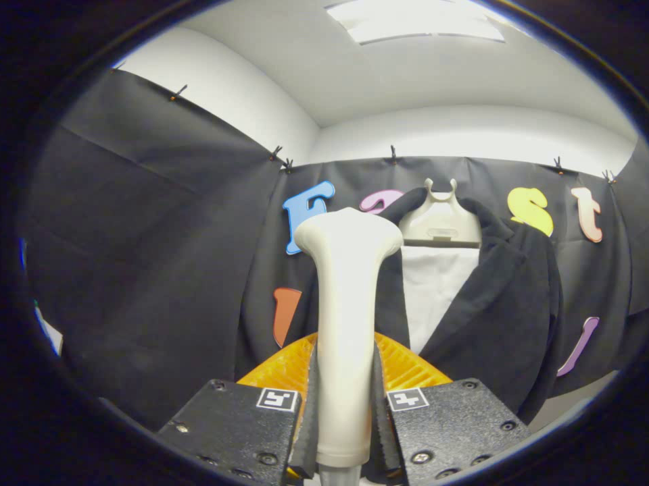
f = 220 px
What's the range from the camera to the dark jacket at pixel (504, 304)?
Answer:
0.198 m.
What's the range from the camera to point (345, 284)?
Answer:
0.128 m.
What's the range from the camera to the garment steamer at pixel (345, 304)?
Answer:
0.122 m.
